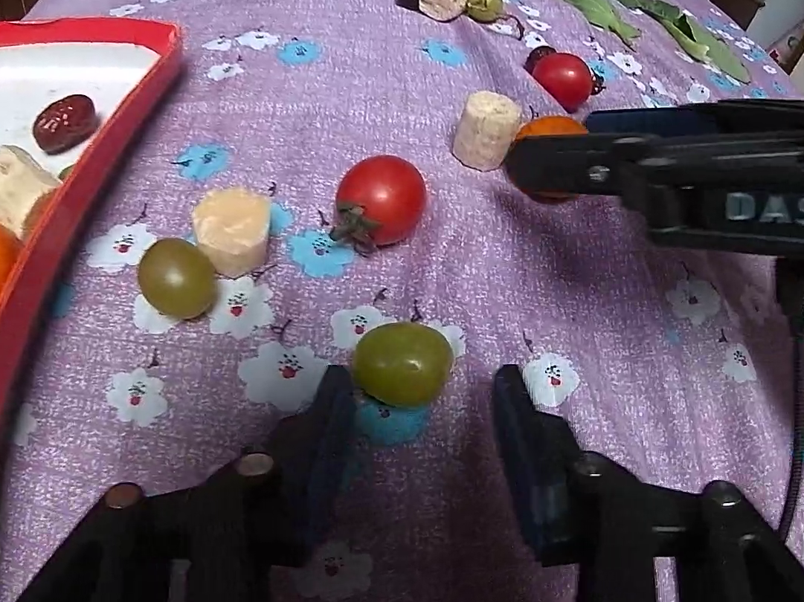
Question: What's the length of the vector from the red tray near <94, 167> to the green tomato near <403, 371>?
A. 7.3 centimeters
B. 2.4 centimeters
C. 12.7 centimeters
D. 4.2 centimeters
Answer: C

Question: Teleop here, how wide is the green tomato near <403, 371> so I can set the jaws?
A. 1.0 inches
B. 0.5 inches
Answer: A

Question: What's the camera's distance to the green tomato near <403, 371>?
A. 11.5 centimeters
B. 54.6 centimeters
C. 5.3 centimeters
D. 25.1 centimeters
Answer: A

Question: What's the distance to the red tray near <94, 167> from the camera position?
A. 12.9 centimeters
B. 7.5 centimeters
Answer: A

